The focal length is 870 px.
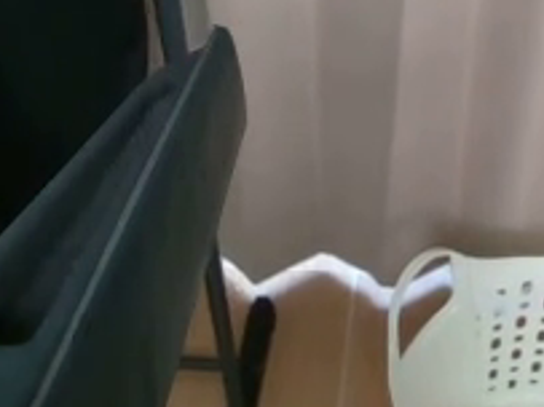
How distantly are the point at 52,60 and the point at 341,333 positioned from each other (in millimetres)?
623

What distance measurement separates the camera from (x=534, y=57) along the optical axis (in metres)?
1.04

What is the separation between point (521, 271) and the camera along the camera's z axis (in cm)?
106.4

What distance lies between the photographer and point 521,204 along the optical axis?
48.55 inches

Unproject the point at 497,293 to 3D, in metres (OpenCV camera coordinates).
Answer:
(0.284, 0.116, 1.076)

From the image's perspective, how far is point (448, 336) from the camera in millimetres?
1081

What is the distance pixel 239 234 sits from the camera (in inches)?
52.69

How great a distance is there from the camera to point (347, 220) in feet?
4.29

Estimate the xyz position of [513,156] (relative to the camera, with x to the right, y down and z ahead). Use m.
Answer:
(0.334, -0.062, 1.170)

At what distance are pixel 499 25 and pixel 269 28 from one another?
28.5 cm

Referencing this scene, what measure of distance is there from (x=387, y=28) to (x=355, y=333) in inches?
19.96

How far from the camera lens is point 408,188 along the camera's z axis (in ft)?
4.05

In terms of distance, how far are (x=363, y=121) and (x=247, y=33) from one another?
0.642 feet

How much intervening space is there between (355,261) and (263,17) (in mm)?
454

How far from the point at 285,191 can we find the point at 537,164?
14.26 inches

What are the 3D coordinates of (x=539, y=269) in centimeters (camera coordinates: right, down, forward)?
(33.7, 8.6, 106.3)

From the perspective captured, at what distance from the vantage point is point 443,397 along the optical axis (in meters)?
1.13

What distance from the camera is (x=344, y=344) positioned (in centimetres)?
133.7
